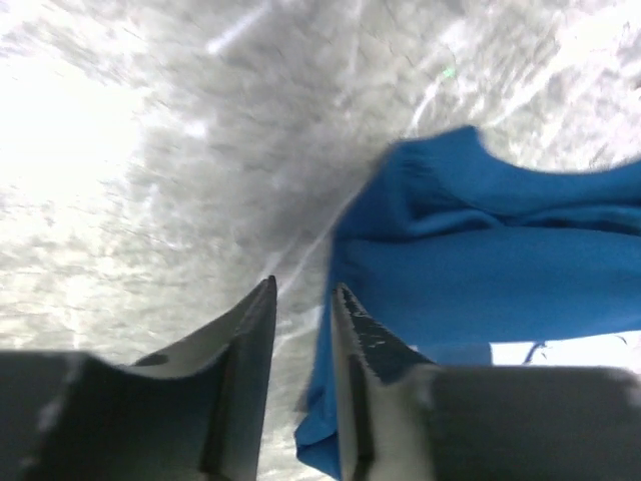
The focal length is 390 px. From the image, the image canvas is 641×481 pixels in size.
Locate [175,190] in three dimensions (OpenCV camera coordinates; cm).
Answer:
(-5.4, -2.0, 14.9)

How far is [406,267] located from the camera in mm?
178

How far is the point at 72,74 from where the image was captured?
120 millimetres

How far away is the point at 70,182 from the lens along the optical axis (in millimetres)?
137

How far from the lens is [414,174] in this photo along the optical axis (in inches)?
6.74

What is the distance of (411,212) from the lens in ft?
0.582

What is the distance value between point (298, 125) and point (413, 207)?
2.53 inches

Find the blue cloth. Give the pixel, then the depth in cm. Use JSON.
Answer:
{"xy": [482, 260], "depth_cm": 18.2}

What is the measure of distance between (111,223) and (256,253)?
0.192ft

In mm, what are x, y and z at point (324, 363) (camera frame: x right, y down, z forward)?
(3, 67, 218)

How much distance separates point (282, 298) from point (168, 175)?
0.080m

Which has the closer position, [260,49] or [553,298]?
[260,49]

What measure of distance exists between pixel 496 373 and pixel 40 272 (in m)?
0.170

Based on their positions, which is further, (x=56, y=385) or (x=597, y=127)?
(x=597, y=127)

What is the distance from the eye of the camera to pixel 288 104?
14.4 cm

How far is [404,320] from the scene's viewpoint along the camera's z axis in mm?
181

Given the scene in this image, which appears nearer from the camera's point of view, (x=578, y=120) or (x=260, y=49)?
(x=260, y=49)

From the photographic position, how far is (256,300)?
0.121 m
